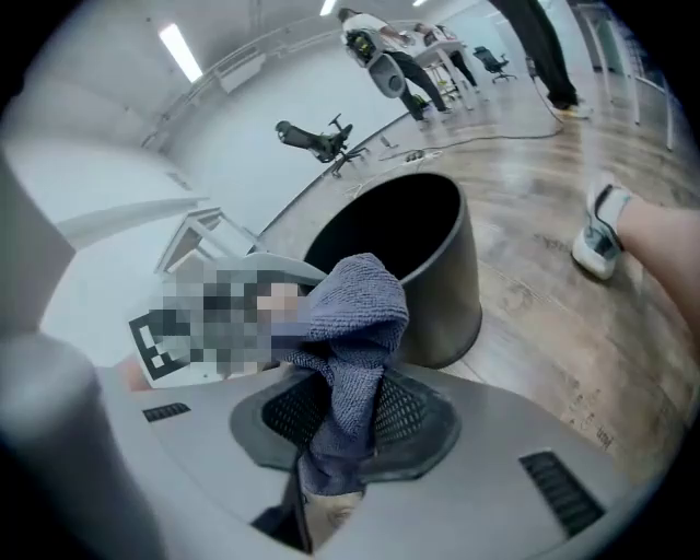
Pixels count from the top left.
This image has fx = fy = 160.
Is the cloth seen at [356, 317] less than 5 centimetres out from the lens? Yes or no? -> No
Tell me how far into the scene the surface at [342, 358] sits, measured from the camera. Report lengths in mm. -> The camera is 85 millimetres from the surface at [342, 358].
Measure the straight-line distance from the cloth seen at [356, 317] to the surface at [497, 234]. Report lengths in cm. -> The distance is about 45.6 centimetres.
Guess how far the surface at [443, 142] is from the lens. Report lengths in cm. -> Around 81.3 centimetres.
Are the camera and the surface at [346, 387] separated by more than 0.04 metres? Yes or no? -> Yes
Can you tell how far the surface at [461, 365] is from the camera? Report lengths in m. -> The camera is 0.238 metres from the surface at [461, 365].
